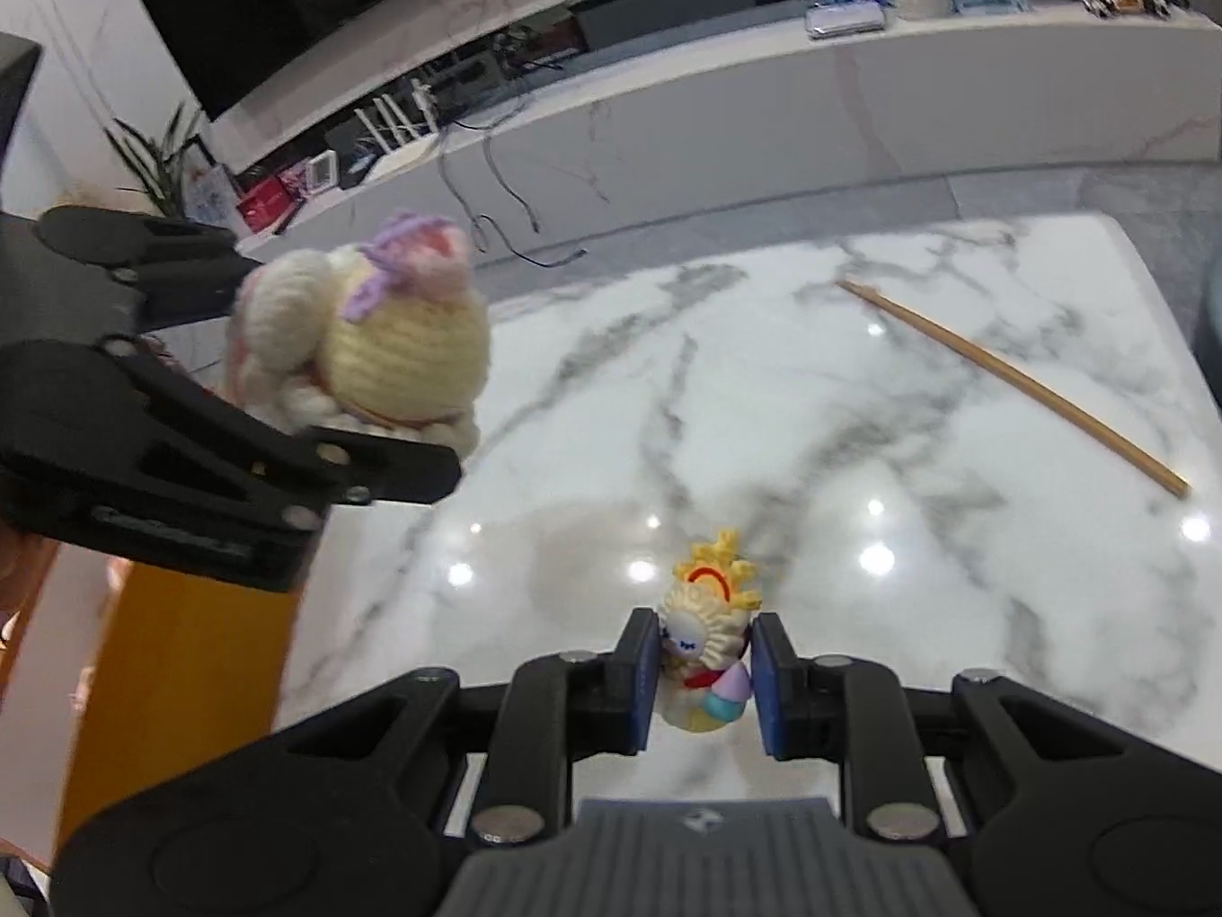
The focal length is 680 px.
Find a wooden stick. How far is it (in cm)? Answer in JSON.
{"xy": [906, 316], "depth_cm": 33.9}
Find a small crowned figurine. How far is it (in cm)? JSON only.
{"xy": [706, 611], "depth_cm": 14.2}
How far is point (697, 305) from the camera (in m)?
0.405
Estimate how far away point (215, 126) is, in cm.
141.0
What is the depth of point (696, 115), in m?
1.153
